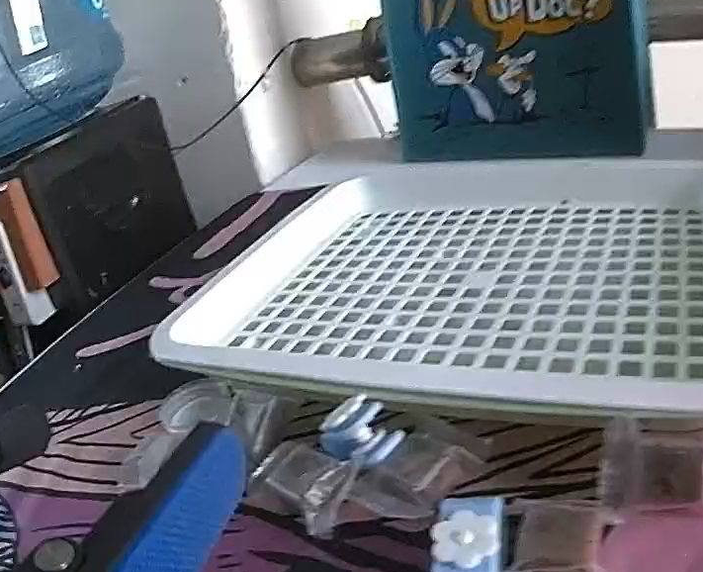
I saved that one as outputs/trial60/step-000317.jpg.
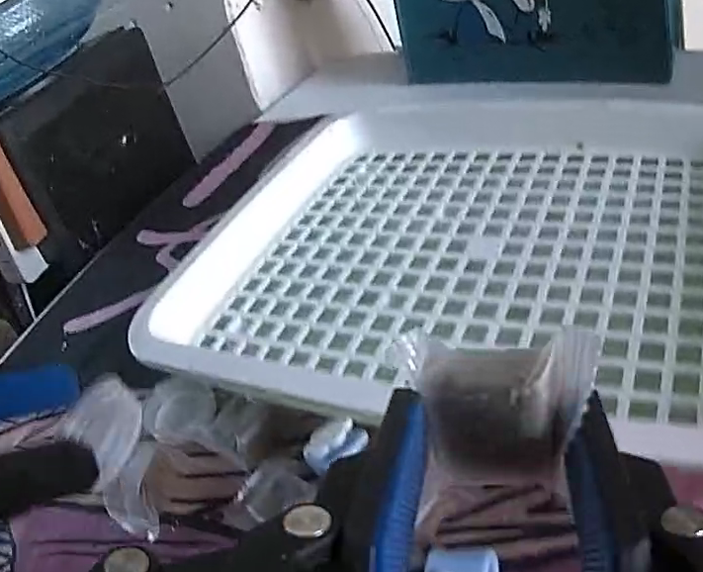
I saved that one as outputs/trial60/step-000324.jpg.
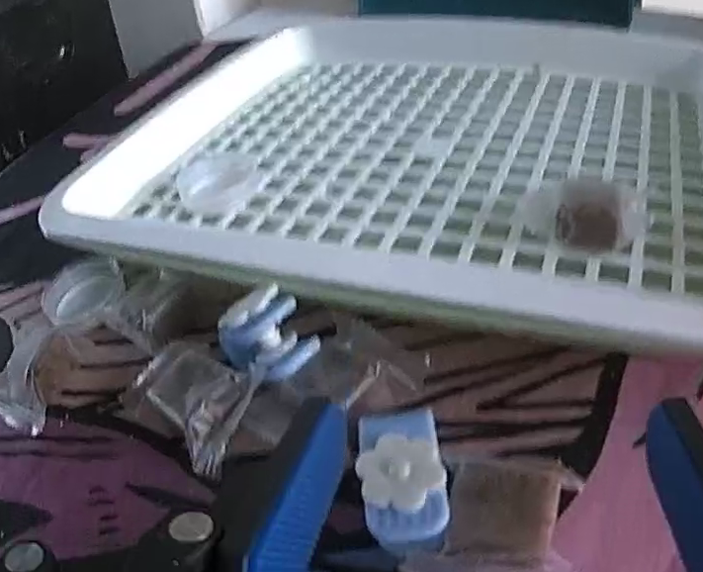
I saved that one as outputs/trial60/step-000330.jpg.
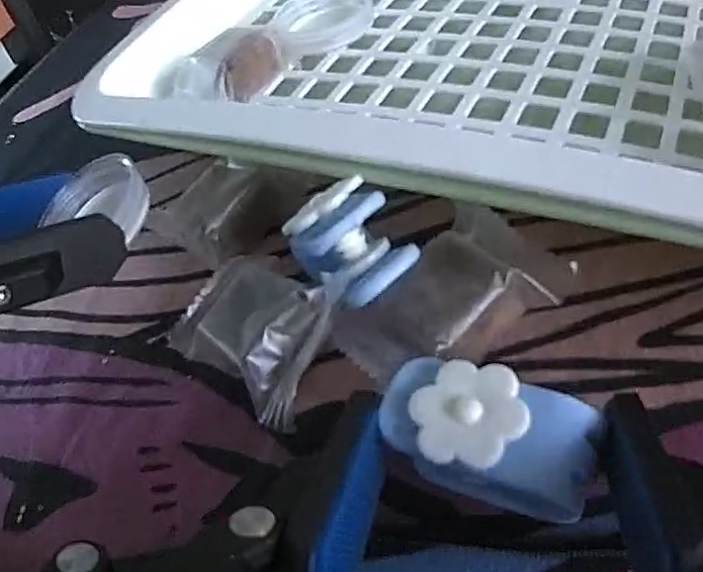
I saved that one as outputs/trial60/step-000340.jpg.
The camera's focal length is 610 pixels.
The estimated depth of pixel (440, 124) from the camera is 18 cm.
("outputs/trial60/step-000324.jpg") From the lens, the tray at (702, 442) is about 16 cm away.
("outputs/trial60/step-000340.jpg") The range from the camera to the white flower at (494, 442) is 10 cm.
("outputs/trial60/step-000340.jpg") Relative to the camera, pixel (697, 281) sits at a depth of 13 cm.
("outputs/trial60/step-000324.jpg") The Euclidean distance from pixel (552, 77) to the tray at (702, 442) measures 41 cm.
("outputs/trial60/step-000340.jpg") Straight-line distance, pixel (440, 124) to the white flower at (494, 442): 11 cm.
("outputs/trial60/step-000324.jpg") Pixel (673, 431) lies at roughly 17 cm from the camera.
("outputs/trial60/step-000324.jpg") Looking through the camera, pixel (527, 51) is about 49 cm away.
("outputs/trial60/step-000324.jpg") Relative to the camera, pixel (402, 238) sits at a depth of 34 cm.
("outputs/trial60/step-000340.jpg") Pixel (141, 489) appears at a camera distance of 15 cm.
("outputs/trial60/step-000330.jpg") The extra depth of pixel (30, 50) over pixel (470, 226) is 24 cm.
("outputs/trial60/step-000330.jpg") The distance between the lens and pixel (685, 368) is 17 cm.
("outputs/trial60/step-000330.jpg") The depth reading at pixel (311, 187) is 28 cm.
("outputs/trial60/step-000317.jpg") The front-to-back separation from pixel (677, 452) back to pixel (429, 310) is 16 cm.
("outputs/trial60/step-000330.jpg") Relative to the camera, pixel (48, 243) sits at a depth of 30 cm.
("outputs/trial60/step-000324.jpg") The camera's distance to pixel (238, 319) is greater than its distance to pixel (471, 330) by 6 cm.
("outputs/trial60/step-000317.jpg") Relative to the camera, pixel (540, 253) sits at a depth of 36 cm.
